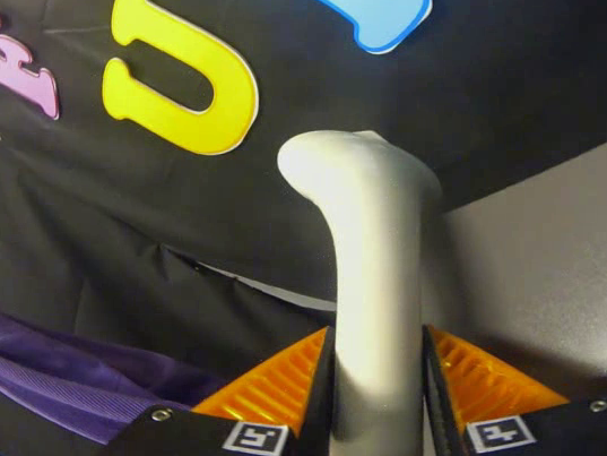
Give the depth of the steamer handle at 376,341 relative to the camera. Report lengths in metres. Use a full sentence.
Relative to the camera, the steamer handle at 376,341 sits at a depth of 0.120 metres.
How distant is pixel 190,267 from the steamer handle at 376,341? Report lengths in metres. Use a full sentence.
The segment joining the steamer handle at 376,341 and pixel 190,267 has a length of 0.949 metres.
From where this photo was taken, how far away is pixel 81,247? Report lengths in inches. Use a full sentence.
In this image, the depth of pixel 81,247 is roughly 38.3 inches.
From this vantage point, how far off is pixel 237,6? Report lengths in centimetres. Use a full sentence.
Pixel 237,6 has a depth from the camera of 35.9 centimetres.
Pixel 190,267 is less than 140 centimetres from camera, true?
Yes
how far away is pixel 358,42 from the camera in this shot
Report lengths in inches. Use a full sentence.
Pixel 358,42 appears at a camera distance of 14.0 inches.
